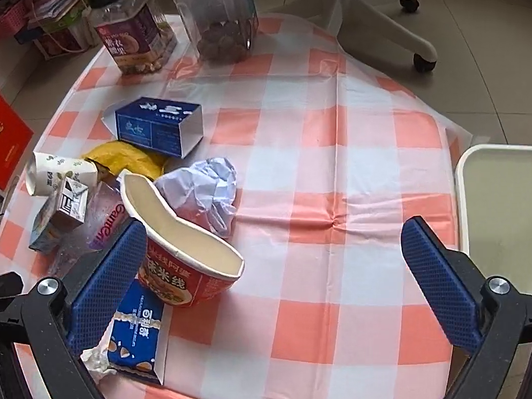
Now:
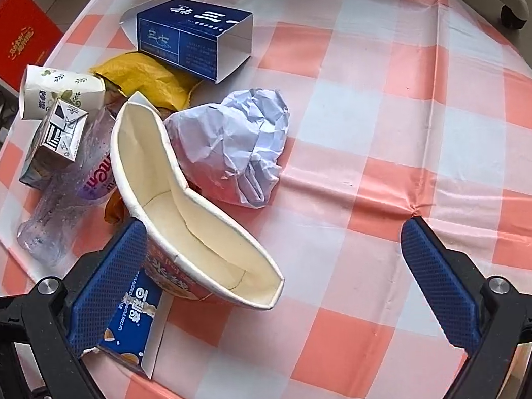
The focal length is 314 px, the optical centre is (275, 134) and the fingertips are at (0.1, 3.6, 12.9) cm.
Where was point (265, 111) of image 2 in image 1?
[218, 172]
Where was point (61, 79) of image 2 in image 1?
[62, 162]
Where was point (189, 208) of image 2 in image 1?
[176, 233]
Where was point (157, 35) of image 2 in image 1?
[133, 126]
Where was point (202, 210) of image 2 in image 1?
[188, 229]
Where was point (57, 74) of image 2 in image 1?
[58, 159]
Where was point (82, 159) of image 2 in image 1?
[89, 221]
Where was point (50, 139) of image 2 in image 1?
[64, 205]
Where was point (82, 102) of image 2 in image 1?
[81, 180]
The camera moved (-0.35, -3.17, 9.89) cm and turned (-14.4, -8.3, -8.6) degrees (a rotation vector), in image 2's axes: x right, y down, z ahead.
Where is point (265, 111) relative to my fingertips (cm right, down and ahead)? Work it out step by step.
In image 1: (218, 172)
Lens distortion: small
With the camera's turn undone = (218, 172) rotated by (14.4, 8.3, 8.6) degrees = (265, 87)
Parallax in y = 87 − 111 = -24 px
Pixels from centre = 87 − 134 = -47 px
Depth = (focal length × move down − pixels from centre × move ahead) ÷ parallax = (314 × (-3.17) − (-47) × 9.89) ÷ (-24) = (-995.38 − (-464.83)) ÷ (-24) = -530.55 ÷ (-24) = 22.1 cm
Right of the camera = (x − centre x) × depth ÷ focal length = (265 − 275) × 22.1 ÷ 314 = -0.7 cm
Down from the camera = (y − centre y) × depth ÷ focal length = (111 − 134) × 22.1 ÷ 314 = -1.6 cm
From the fingertips = (right, down, depth) − fingertips = (-0.7, -1.6, 22.1) − (0.1, 3.6, 12.9) = (-0.8, -5.2, 9.2) cm
Between the fingers? no
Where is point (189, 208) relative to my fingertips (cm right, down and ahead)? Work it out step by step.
In image 1: (176, 233)
Lens distortion: small
With the camera's turn undone = (176, 233) rotated by (14.4, 8.3, 8.6) degrees = (220, 138)
Parallax in y = 138 − 208 = -70 px
Pixels from centre = 138 − 134 = 4 px
Depth = (focal length × move down − pixels from centre × move ahead) ÷ parallax = (314 × (-3.17) − 4 × 9.89) ÷ (-70) = (-995.38 − 39.56) ÷ (-70) = -1034.94 ÷ (-70) = 14.8 cm
Right of the camera ≈ -4.3 cm
Down from the camera ≈ 3.7 cm
From the fingertips = (right, down, depth) − fingertips = (-4.3, 3.7, 14.8) − (0.1, 3.6, 12.9) = (-4.4, 0.1, 1.9) cm
Between the fingers? no
